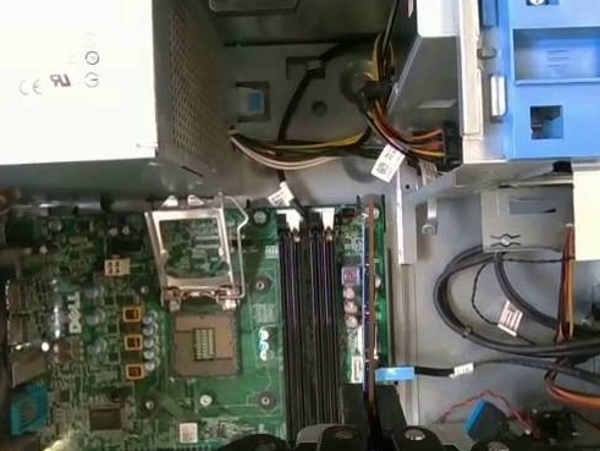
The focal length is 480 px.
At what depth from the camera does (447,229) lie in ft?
1.04

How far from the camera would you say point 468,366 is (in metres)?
0.30

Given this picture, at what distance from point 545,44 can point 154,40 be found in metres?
0.13

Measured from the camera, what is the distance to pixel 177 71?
0.656 feet

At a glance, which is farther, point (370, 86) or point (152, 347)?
point (152, 347)

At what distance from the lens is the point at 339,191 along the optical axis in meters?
0.32

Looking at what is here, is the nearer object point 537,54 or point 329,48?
point 537,54

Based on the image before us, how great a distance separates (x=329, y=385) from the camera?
0.986ft

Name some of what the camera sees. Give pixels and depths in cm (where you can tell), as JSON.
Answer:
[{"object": "ram", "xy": [372, 306]}, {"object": "open silver processor socket", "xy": [198, 271], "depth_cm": 31.3}, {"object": "grey power supply box", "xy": [48, 61], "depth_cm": 17.5}, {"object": "green motherboard", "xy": [92, 356], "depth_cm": 31.7}]

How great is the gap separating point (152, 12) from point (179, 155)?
5.1 cm

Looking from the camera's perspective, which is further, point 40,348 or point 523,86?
point 40,348

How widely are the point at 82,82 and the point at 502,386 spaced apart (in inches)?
11.64

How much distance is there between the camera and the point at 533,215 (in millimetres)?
259

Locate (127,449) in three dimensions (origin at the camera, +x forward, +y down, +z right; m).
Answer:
(0.314, 0.146, -0.112)

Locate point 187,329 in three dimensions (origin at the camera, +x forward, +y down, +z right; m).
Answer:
(0.311, 0.066, -0.071)

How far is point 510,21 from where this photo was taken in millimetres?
153

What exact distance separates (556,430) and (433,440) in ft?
0.71

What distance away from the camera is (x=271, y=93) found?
0.32m
